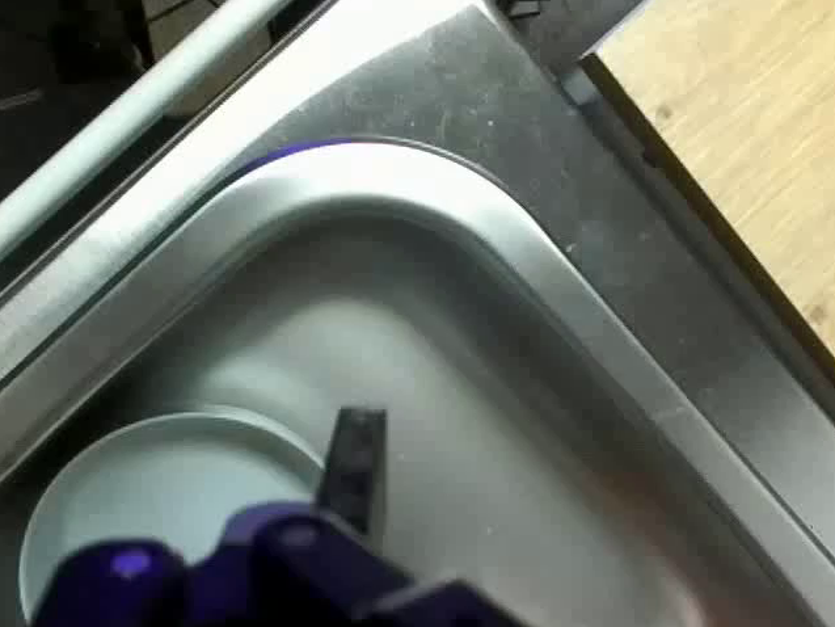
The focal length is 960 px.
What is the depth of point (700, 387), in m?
0.49
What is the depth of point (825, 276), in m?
0.51
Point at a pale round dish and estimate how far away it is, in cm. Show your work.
Location: (160, 489)
Edge pixels: (23, 541), (302, 442)
Size in the image = sqrt((302 - 23)^2 + (541 - 442)^2) = 296 px
True size ≈ 15.8 cm
Depth = focal length * true size / size in the image = 960 * 15.8 / 296 = 51.2 cm
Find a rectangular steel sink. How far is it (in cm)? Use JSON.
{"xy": [488, 476], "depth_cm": 60.1}
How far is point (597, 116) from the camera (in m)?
0.49
